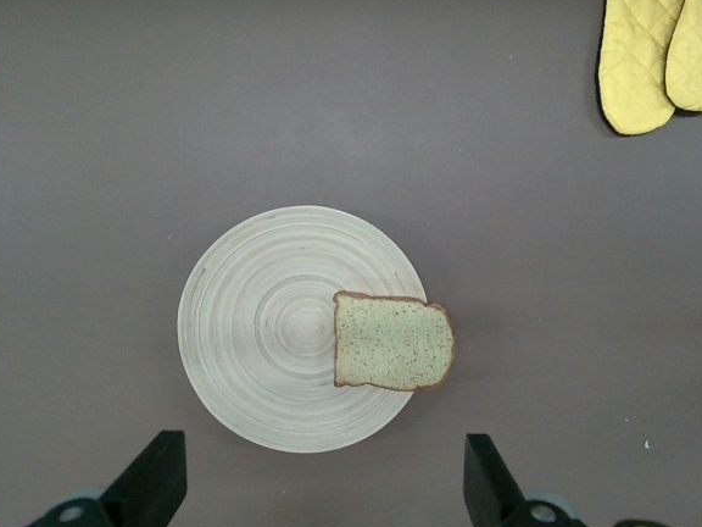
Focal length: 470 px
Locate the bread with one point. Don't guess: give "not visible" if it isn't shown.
[393, 342]

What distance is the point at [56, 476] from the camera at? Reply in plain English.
It's 61.4 centimetres away.

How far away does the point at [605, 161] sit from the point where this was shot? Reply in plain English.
Roughly 57.3 centimetres.

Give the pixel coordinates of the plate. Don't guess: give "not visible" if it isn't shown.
[262, 332]

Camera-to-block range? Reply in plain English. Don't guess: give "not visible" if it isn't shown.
not visible

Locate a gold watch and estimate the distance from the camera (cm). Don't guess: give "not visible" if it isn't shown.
not visible

